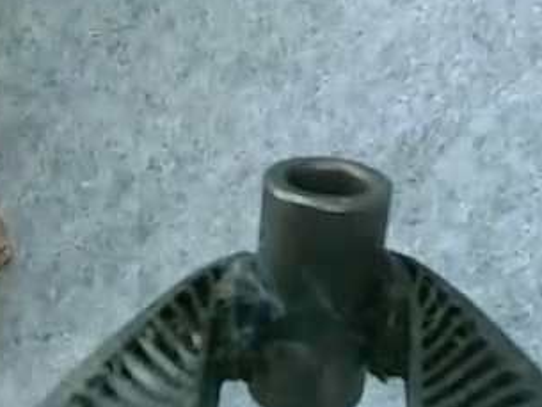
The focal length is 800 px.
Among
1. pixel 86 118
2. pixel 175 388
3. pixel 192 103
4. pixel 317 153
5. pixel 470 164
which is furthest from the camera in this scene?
pixel 86 118

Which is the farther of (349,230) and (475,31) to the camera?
(475,31)

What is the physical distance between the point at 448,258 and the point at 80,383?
0.385 ft

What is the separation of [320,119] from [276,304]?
0.115 meters

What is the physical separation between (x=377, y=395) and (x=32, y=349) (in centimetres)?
11.3

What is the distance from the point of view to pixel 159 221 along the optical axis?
0.240 metres

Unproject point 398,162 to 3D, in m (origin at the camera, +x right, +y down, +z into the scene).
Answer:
(0.033, -0.010, 0.205)

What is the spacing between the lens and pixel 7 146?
27.8 cm

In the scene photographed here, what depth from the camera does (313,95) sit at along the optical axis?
0.724 feet

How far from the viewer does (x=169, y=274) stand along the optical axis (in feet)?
0.771

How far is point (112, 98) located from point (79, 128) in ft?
0.050

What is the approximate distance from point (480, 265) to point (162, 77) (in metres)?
0.115

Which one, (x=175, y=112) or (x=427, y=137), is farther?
(x=175, y=112)

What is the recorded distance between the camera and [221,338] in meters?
0.109

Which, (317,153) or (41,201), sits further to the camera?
(41,201)

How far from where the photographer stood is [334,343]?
0.109 m

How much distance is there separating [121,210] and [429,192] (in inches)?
3.83

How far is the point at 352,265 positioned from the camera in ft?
0.348

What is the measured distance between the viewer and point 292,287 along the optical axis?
108 millimetres

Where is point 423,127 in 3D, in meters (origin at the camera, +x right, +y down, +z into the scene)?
(0.039, -0.019, 0.202)

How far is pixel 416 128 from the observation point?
203 millimetres

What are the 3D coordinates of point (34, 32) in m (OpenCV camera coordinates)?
(-0.080, -0.059, 0.281)

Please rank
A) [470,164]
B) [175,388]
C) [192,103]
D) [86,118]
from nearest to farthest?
[175,388], [470,164], [192,103], [86,118]
